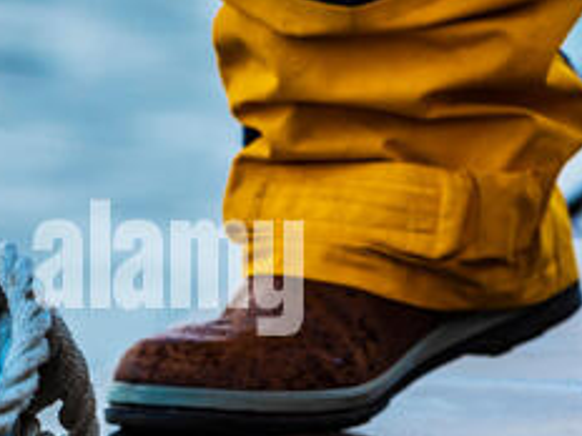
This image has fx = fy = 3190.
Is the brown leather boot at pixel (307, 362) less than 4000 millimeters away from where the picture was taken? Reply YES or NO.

YES

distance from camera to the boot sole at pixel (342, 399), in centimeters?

199.0 centimeters

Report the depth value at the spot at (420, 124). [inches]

83.1 inches

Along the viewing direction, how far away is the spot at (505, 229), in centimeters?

211.4 centimeters

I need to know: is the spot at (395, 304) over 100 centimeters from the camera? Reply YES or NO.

YES

